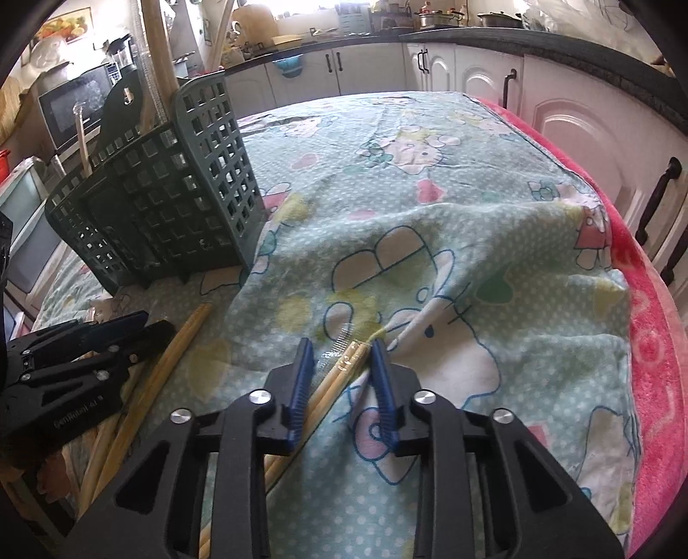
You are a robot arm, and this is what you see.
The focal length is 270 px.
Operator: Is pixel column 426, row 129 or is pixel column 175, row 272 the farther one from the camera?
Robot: Pixel column 426, row 129 is further.
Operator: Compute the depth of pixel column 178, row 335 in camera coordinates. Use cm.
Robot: It's roughly 13.4 centimetres from the lens.
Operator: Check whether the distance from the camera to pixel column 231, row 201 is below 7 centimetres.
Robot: No.
